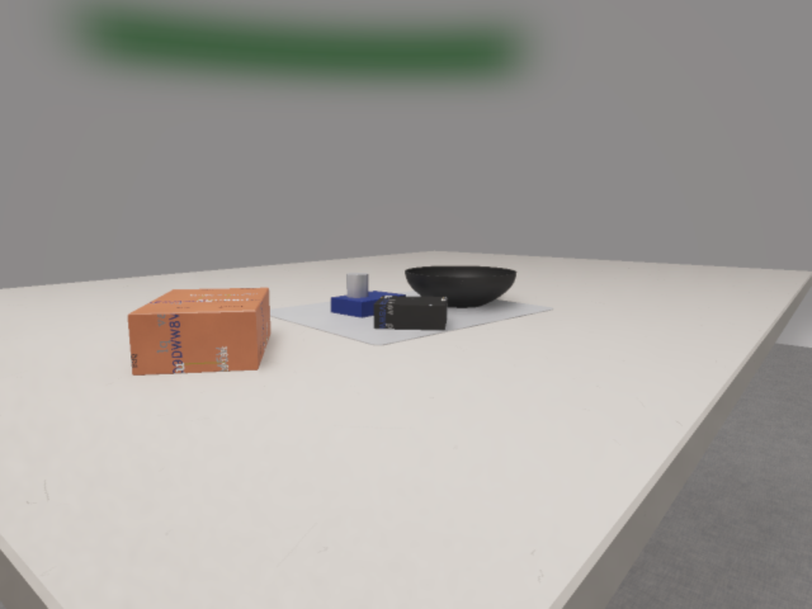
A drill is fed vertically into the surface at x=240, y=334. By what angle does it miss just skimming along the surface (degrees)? 0
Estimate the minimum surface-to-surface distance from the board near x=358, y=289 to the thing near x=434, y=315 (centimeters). 2.0
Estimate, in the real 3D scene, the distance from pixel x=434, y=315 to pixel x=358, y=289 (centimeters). 12.2
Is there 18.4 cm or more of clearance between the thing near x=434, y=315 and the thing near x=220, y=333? no
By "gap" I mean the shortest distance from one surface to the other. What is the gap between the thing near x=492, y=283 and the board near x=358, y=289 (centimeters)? 1.5
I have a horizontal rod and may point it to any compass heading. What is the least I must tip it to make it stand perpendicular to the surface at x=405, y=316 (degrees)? 0
